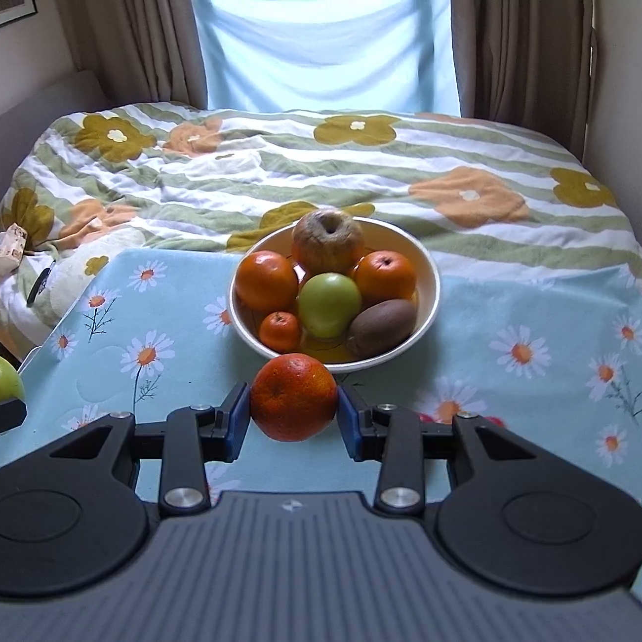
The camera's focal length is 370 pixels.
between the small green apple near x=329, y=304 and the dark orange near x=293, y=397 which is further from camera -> The small green apple.
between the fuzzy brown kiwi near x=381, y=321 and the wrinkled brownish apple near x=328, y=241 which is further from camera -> The wrinkled brownish apple.
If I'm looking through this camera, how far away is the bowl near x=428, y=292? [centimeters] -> 32.0 centimeters.
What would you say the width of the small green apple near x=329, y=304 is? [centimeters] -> 5.0 centimeters.
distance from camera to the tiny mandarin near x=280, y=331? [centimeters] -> 30.3 centimeters.
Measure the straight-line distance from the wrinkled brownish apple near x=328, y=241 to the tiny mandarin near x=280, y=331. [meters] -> 0.094 meters.
